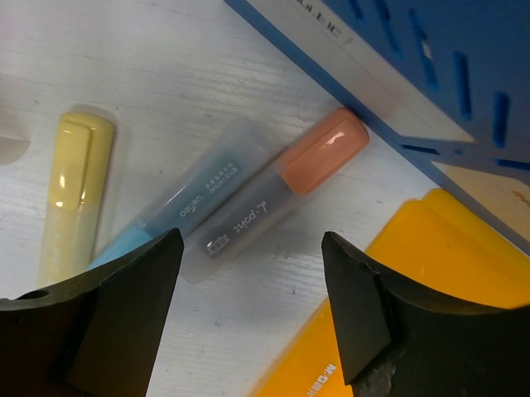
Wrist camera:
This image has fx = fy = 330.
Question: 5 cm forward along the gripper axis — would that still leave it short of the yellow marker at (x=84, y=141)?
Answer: nope

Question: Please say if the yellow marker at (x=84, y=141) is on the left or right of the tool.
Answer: left

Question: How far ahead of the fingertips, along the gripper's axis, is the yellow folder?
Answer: ~1.5 cm

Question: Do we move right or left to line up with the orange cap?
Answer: right

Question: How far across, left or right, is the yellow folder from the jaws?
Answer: right 9.9 cm

